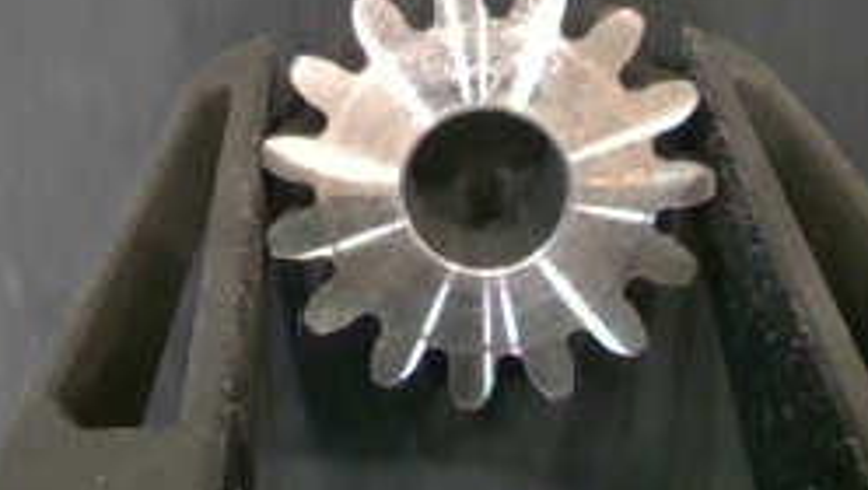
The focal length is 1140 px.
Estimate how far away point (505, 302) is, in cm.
10.7
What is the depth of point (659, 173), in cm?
10.5
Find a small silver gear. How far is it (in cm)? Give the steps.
Pixel: (481, 166)
Opposite edges: (316, 197), (703, 166)
Size in the image = √((703 - 316)² + (197 - 166)²) = 388 px
Actual size ≈ 3.6 cm
Distance from the camera = focal length · actual size / size in the image = 1140 · 3.6 / 388 = 10.6 cm
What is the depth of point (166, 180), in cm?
10.0
